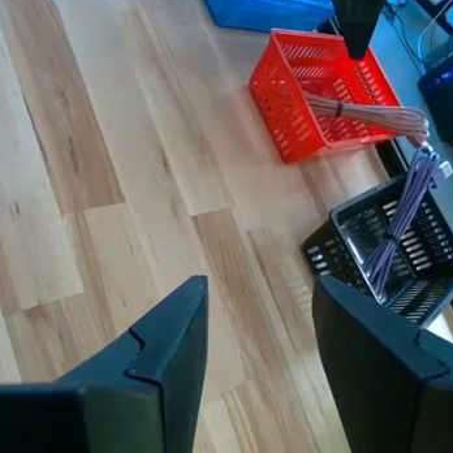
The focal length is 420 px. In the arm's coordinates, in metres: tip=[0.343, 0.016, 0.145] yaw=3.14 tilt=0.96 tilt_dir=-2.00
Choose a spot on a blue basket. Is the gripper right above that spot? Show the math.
Blue basket: pixel (249, 8)
Where the gripper would land: (99, 369)
Error right in the image ≈ 0.083 m
Error up in the image ≈ 0.321 m
Image right, in the arm's axes = (cos(yaw), sin(yaw)) = (cos(3.14), sin(3.14)) = (-1.000, 0.002)
Image up, in the arm's axes = (-sin(yaw), cos(yaw)) = (-0.002, -1.000)
Move = error right × image right + error up × image up = 0.083 × (-1.000, 0.002) + 0.321 × (-0.002, -1.000) = (-0.084, -0.321) m
Goal = tip + move = (0.343, 0.016) + (-0.084, -0.321) = (0.259, -0.305) m
Length of the move = √((-0.084)² + (-0.321)²) = 0.332 m
Lined up (within 0.02 m)? 0.332 ≥ 0.02, so no
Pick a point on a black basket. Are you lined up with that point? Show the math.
Black basket: pixel (431, 271)
Where the gripper would land: (99, 369)
Error right in the image ≈ 0.308 m
Error up in the image ≈ 0.112 m
Image right, in the arm's axes = (cos(yaw), sin(yaw)) = (cos(3.14), sin(3.14)) = (-1.000, 0.002)
Image up, in the arm's axes = (-sin(yaw), cos(yaw)) = (-0.002, -1.000)
Move = error right × image right + error up × image up = 0.308 × (-1.000, 0.002) + 0.112 × (-0.002, -1.000) = (-0.308, -0.111) m
Goal = tip + move = (0.343, 0.016) + (-0.308, -0.111) = (0.035, -0.095) m
Length of the move = √((-0.308)² + (-0.111)²) = 0.327 m
Lined up (within 0.02 m)? 0.327 ≥ 0.02, so no
